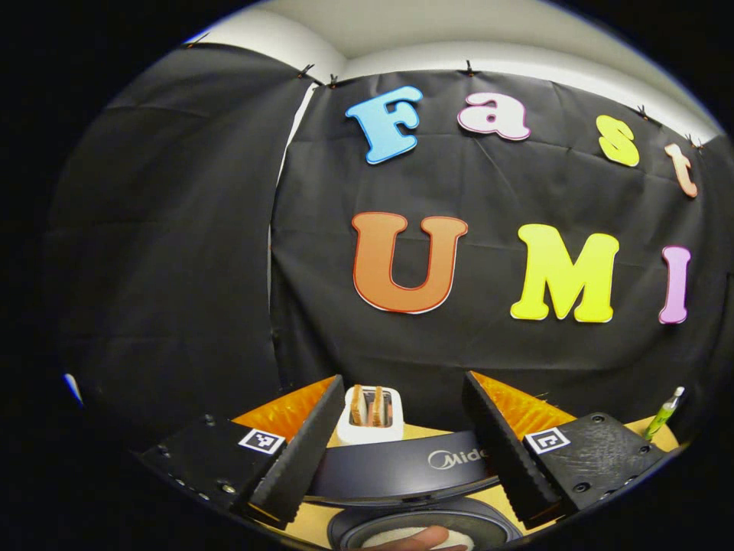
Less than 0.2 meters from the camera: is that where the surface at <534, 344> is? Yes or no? no
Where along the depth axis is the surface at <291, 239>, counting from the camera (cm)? 74.3 centimeters
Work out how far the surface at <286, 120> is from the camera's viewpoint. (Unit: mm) 677 millimeters
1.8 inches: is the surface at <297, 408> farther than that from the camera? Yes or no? yes
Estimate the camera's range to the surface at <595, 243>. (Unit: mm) 486 millimeters
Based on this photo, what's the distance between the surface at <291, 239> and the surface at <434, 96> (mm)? 747 millimeters
